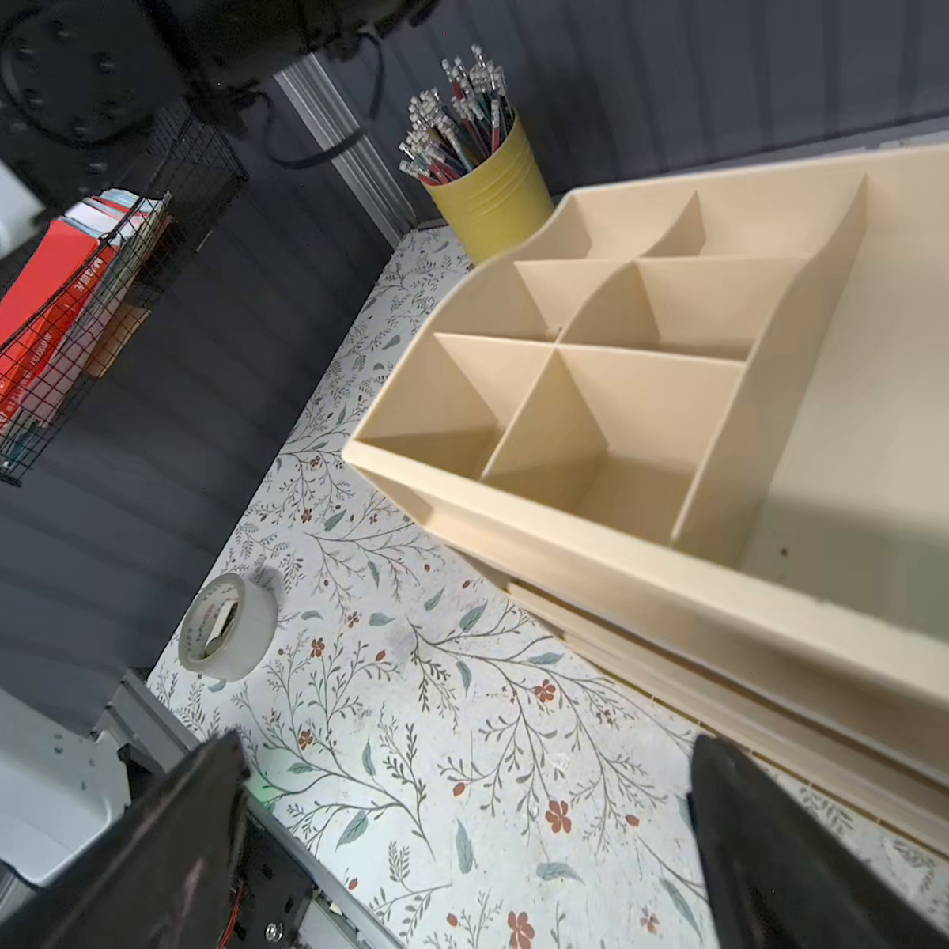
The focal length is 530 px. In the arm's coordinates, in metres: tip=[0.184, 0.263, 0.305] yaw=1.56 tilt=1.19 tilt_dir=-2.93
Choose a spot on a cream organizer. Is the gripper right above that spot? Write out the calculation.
Cream organizer: at (829, 423)
Where the gripper would land: (733, 870)
Error right in the image ~ 0.088 m
Error up in the image ~ 0.095 m
Image right, in the arm's axes = (cos(yaw), sin(yaw)) = (cos(1.56), sin(1.56)) = (0.011, 1.000)
Image up, in the arm's axes = (-sin(yaw), cos(yaw)) = (-1.000, 0.011)
Move = error right * image right + error up * image up = 0.088 * (0.011, 1.000) + 0.095 * (-1.000, 0.011) = (-0.094, 0.089) m
Target = tip + move = (0.184, 0.263) + (-0.094, 0.089) = (0.090, 0.352) m
Length of the move = sqrt((-0.094)**2 + 0.089**2) = 0.129 m
Lined up (within 0.02 m)? 0.129 >= 0.02, so no
